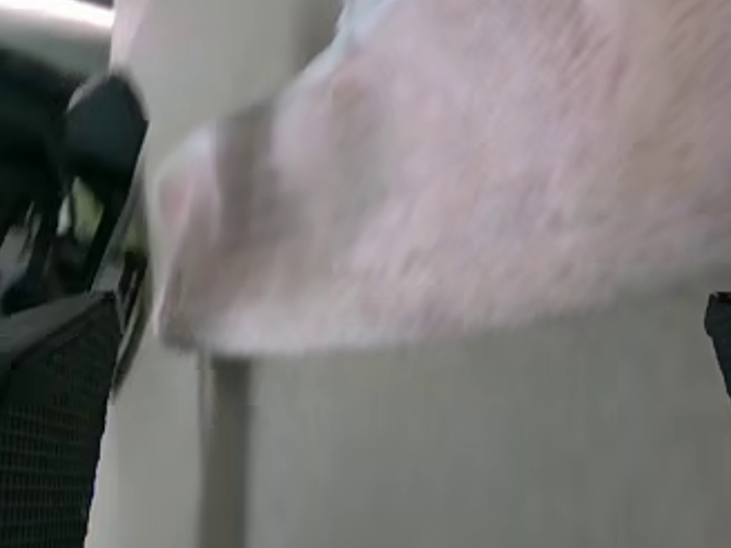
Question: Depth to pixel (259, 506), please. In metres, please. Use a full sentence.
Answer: From the viewpoint of this photo, pixel (259, 506) is 0.319m away.

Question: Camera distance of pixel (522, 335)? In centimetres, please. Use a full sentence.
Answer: Relative to the camera, pixel (522, 335) sits at a depth of 19.3cm.

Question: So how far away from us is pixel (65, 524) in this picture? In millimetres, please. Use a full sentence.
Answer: The camera sees pixel (65, 524) at a depth of 81mm.

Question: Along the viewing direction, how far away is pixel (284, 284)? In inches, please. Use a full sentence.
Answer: The camera is separated from pixel (284, 284) by 11.4in.

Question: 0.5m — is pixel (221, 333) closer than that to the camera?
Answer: yes

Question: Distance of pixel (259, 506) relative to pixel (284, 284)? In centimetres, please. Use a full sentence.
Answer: The direct distance between pixel (284, 284) and pixel (259, 506) works out to 8.6cm.

